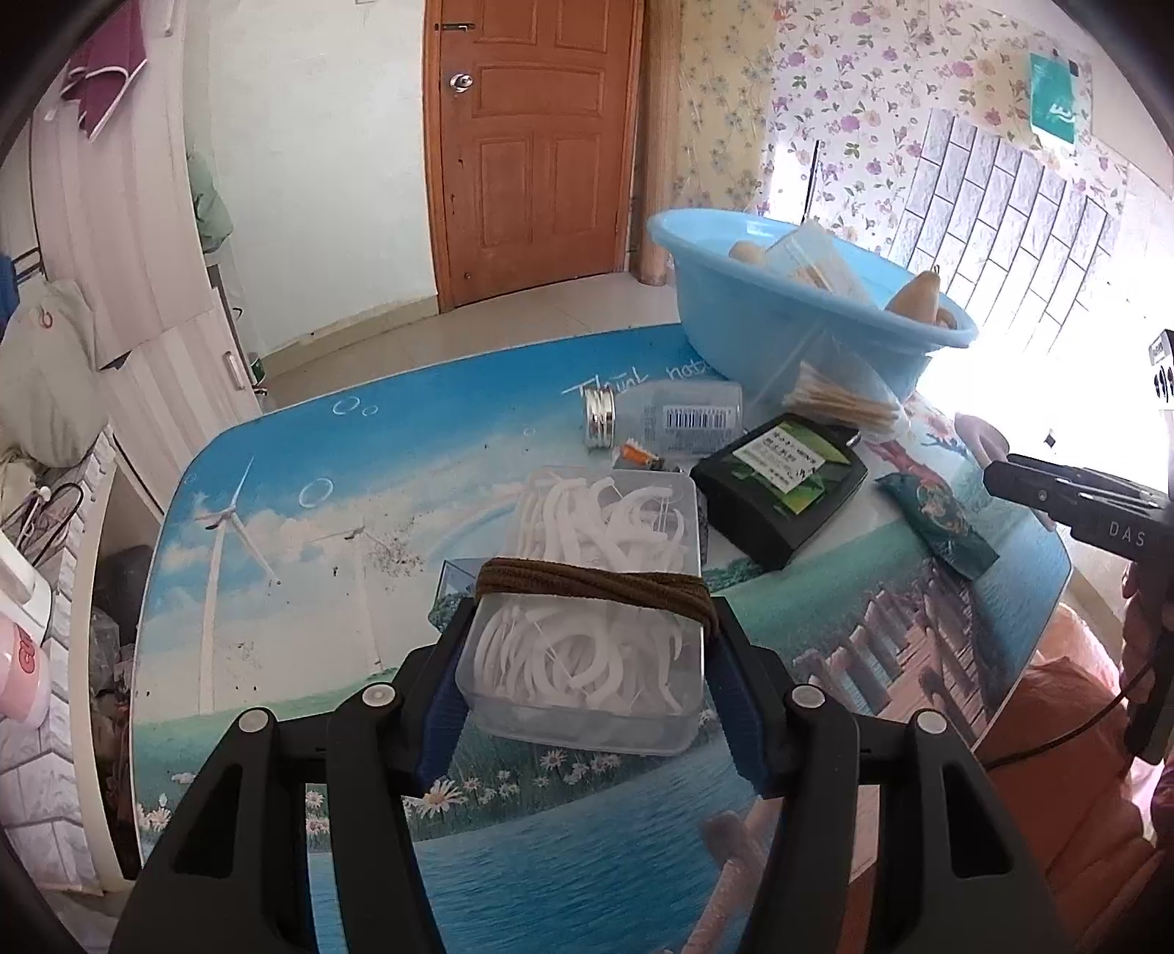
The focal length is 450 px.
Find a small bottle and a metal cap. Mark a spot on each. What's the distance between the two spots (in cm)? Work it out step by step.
Small bottle: pixel (674, 419), depth ≈ 21.5 cm
Metal cap: pixel (596, 398), depth ≈ 21.6 cm
Gap in the image plane ≈ 3.9 cm
Depth gap = 21.6 − 21.5 = 0.1 cm
Straight-line distance = √(gap in the image plane² + depth gap²) = √(3.9² + 0.1²) = 3.9 cm
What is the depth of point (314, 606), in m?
0.162
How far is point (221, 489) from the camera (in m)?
0.207
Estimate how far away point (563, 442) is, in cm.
23.9
